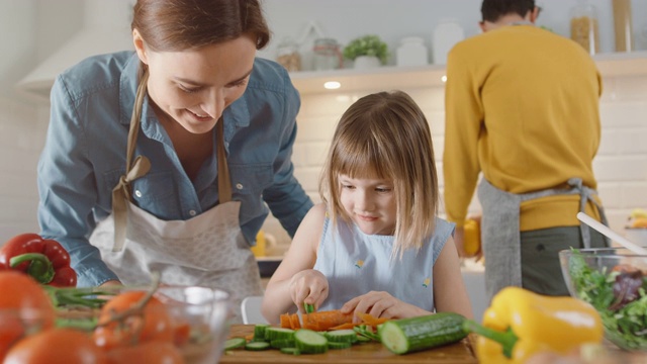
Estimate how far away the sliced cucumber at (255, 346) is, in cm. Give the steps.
Endpoints: (244, 346), (269, 346)
Actual size ≈ 3.4 cm
Size in pixels = 269 - 244 = 25 px
Focal length ≈ 680 px
Depth = focal length * actual size / size in pixels = 680 * 3.4 / 25 = 92.5 cm
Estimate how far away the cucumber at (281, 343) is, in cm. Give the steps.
Endpoints: (270, 345), (294, 341)
Actual size ≈ 3.2 cm
Size in pixels = sqrt((294 - 270)^2 + (345 - 341)^2) = 24 px
Depth = focal length * actual size / size in pixels = 680 * 3.2 / 24 = 90.7 cm
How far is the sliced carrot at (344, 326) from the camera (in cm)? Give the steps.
Endpoints: (332, 327), (359, 325)
Actual size ≈ 4.1 cm
Size in pixels = sqrt((359 - 332)^2 + (327 - 325)^2) = 27 px
Depth = focal length * actual size / size in pixels = 680 * 4.1 / 27 = 103.3 cm
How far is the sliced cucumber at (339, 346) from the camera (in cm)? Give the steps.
Endpoints: (327, 345), (351, 346)
Actual size ≈ 3.2 cm
Size in pixels = sqrt((351 - 327)^2 + (346 - 345)^2) = 24 px
Depth = focal length * actual size / size in pixels = 680 * 3.2 / 24 = 90.7 cm
